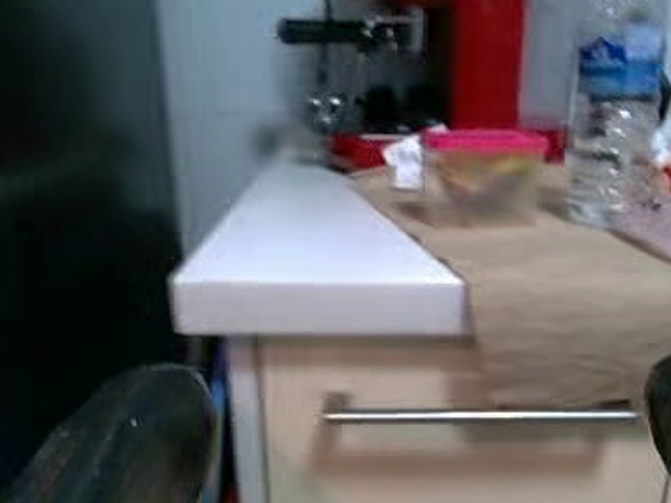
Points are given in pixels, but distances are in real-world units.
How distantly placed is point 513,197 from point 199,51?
24.44 inches

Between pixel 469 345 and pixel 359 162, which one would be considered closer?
pixel 469 345

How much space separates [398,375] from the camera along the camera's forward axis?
42.5 centimetres

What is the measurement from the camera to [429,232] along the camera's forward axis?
0.49 metres

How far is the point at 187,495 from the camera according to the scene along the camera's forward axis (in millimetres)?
88

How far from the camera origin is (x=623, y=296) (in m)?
0.39

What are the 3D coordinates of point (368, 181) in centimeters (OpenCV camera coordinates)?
(3.4, -6.8, 72.0)

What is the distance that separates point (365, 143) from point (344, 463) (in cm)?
43.6

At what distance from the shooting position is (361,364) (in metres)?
0.42

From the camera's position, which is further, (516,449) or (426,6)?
(426,6)

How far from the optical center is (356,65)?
2.901 feet

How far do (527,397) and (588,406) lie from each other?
1.57 inches

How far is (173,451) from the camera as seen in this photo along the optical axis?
8.2 cm

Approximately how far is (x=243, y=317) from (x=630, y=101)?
0.33 metres

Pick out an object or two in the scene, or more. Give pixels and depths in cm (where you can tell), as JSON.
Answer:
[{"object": "red coffee machine", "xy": [440, 13], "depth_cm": 80.0}, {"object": "white bench", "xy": [309, 254]}, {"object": "water bottle", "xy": [619, 73]}, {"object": "pink-lidded container", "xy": [480, 173], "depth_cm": 50.8}]

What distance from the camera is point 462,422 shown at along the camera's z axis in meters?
0.42

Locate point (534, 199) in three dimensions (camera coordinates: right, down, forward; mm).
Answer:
(144, -37, 512)
